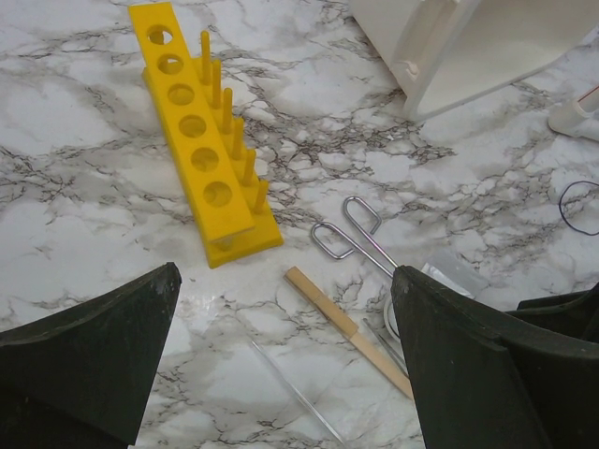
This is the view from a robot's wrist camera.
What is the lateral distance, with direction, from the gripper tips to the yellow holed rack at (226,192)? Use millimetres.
left: 55 mm

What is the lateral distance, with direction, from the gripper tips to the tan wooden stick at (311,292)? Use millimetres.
right: 15 mm

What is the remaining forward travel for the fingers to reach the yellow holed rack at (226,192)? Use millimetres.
132 mm

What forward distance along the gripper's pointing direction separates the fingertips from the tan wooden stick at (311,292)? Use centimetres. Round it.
10 cm

